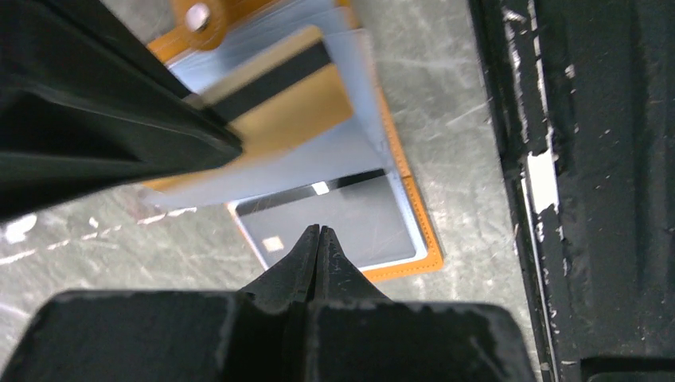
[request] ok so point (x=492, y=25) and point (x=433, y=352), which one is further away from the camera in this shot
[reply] Point (x=492, y=25) is more distant.
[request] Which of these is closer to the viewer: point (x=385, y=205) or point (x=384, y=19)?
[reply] Pretty sure it's point (x=384, y=19).
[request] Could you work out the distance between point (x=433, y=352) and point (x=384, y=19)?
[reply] It comes to 0.138 m.
